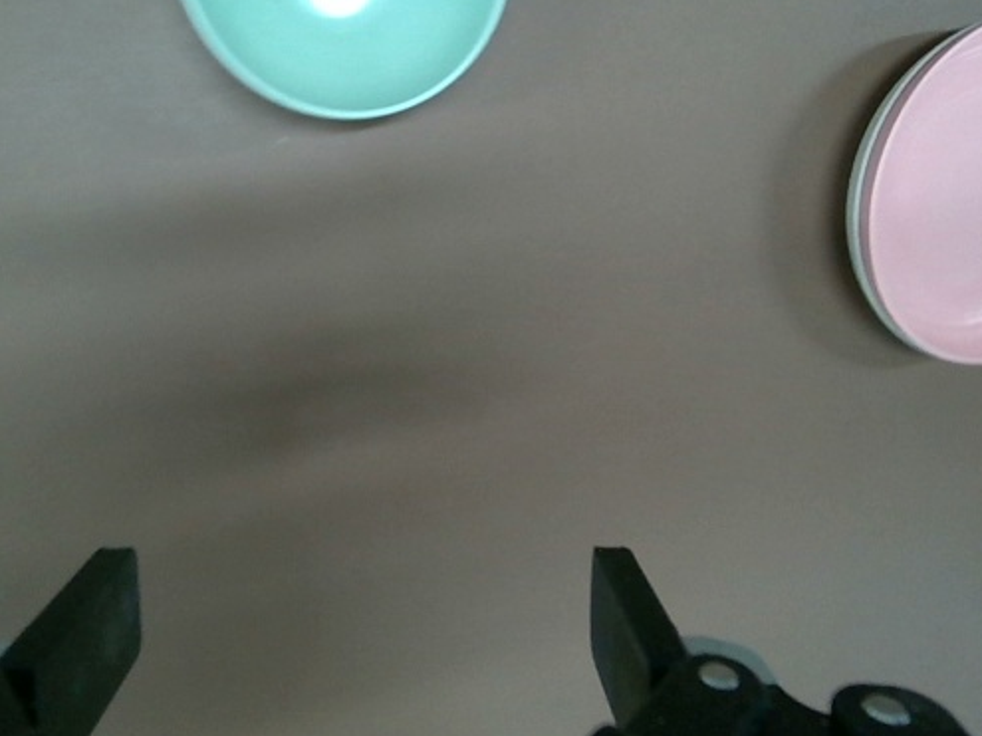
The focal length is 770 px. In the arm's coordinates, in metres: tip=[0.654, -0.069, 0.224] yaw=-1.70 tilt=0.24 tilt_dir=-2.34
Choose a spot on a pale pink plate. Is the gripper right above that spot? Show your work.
Pale pink plate: pixel (949, 167)
Going straight down, the gripper lands at: (304, 297)
Gap right in the picture ≈ 0.368 m
Gap up in the picture ≈ 0.052 m
Picture right, in the arm's axes = (cos(yaw), sin(yaw)) = (cos(-1.70), sin(-1.70)) = (-0.129, -0.992)
Picture up, in the arm's axes = (-sin(yaw), cos(yaw)) = (0.992, -0.129)
Move = gap right * picture right + gap up * picture up = 0.368 * (-0.129, -0.992) + 0.052 * (0.992, -0.129) = (0.004, -0.372) m
Target = tip + move = (0.654, -0.069) + (0.004, -0.372) = (0.658, -0.441) m
Distance to move = sqrt(0.004^2 + (-0.372)^2) = 0.372 m
Lined up (within 0.02 m)? 0.372 >= 0.02, so no
